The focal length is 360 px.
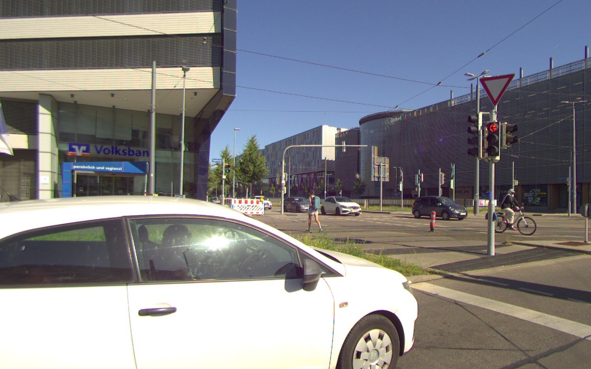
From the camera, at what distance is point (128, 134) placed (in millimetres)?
32470

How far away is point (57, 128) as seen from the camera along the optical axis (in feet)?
99.1

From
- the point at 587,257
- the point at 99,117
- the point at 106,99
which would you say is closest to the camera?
the point at 587,257

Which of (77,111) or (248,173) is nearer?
(77,111)

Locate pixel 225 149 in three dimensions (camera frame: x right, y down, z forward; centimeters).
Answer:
(-867, -419, 4569)

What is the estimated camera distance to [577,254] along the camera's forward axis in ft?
28.0

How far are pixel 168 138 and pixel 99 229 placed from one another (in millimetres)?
37864

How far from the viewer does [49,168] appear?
28.3 m

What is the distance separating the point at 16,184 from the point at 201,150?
48.1 ft

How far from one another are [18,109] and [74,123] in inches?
149

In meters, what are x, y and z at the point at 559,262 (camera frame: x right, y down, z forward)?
(5.80, 1.64, 7.59)

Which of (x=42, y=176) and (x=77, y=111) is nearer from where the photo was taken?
(x=42, y=176)

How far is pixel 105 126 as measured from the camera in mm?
31675

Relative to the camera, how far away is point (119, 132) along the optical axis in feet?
105

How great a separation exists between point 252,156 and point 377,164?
12.3 meters

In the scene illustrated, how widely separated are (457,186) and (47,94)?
7288 cm

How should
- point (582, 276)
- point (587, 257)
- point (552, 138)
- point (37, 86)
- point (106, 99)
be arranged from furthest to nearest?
1. point (552, 138)
2. point (106, 99)
3. point (37, 86)
4. point (587, 257)
5. point (582, 276)

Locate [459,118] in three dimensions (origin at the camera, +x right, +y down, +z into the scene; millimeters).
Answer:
(35416, -13572, 76594)

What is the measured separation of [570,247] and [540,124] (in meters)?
63.3

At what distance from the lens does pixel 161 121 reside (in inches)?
1324

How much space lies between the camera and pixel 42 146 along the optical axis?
92.0 ft

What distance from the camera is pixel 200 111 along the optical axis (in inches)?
1304

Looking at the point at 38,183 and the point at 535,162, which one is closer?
the point at 38,183
